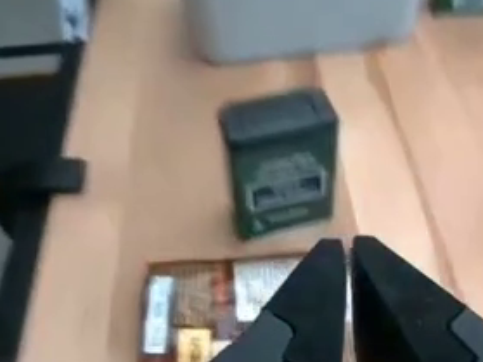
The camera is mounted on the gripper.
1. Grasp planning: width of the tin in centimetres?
5.7
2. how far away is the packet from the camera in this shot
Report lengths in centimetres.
27.6
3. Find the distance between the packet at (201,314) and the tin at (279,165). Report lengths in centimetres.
8.4
